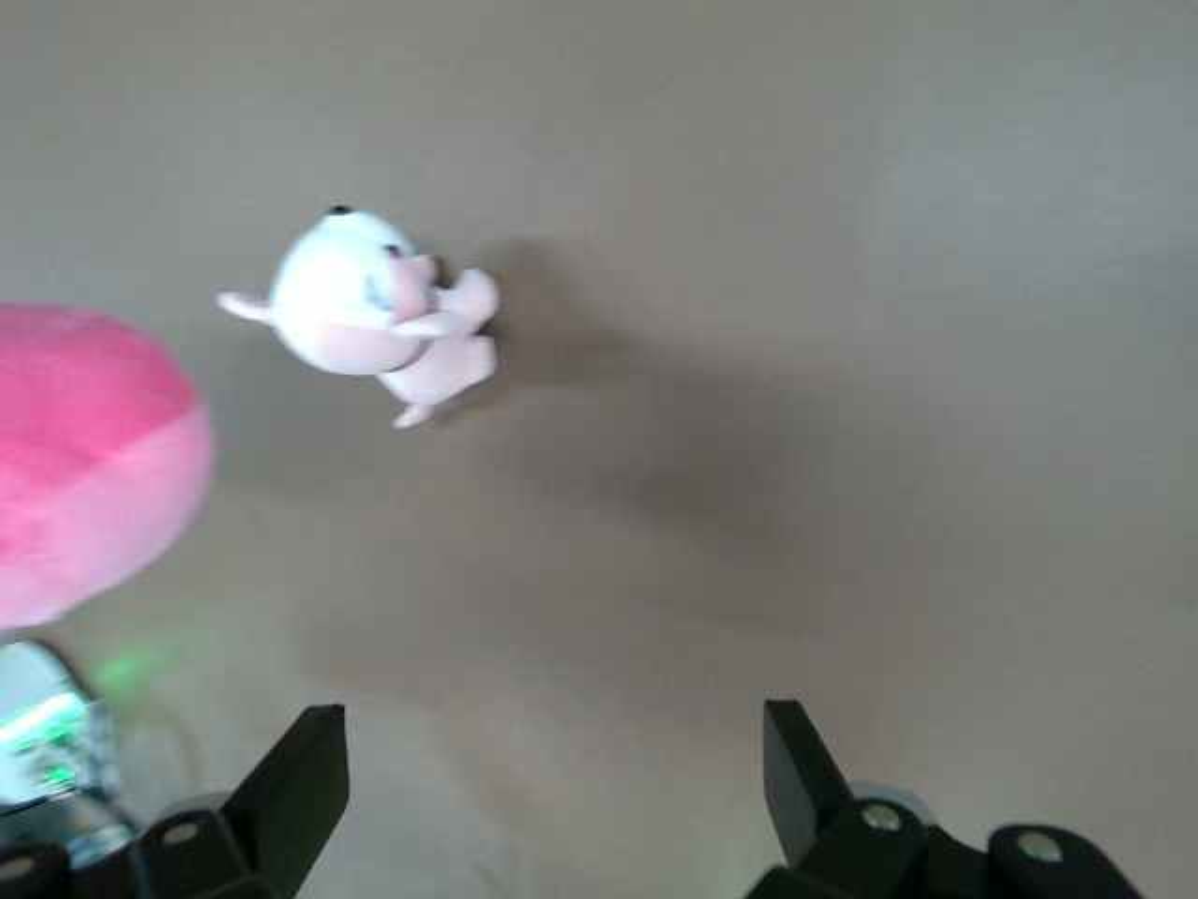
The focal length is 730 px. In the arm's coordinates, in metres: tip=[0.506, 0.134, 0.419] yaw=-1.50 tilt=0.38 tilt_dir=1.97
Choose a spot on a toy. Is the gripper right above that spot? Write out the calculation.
Toy: pixel (360, 308)
Where the gripper would land: (781, 407)
Offset right in the picture: about -0.250 m
Offset up in the picture: about 0.080 m
Picture right, in the arm's axes = (cos(yaw), sin(yaw)) = (cos(-1.50), sin(-1.50)) = (0.071, -0.997)
Picture up, in the arm's axes = (-sin(yaw), cos(yaw)) = (0.997, 0.071)
Move = offset right * picture right + offset up * picture up = -0.250 * (0.071, -0.997) + 0.080 * (0.997, 0.071) = (0.062, 0.255) m
Goal = tip + move = (0.506, 0.134) + (0.062, 0.255) = (0.568, 0.389) m
Distance to move = sqrt(0.062^2 + 0.255^2) = 0.262 m
Lined up (within 0.02 m)? 0.262 >= 0.02, so no
